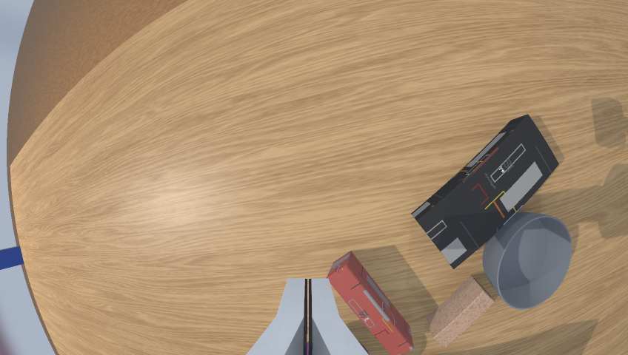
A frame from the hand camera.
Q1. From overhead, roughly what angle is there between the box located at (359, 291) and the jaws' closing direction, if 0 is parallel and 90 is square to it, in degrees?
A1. 51°

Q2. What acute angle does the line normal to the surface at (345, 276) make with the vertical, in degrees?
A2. 0°

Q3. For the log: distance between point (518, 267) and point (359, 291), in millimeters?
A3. 147 mm

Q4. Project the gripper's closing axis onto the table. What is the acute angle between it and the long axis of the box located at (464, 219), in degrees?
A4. 41°

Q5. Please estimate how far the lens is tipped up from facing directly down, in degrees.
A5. 13°

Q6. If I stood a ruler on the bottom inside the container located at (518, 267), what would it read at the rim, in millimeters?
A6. 33 mm

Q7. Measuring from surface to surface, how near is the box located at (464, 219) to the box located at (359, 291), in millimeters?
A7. 57 mm

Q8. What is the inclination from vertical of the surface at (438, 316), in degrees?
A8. 0°

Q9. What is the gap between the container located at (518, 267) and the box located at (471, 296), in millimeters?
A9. 5 mm

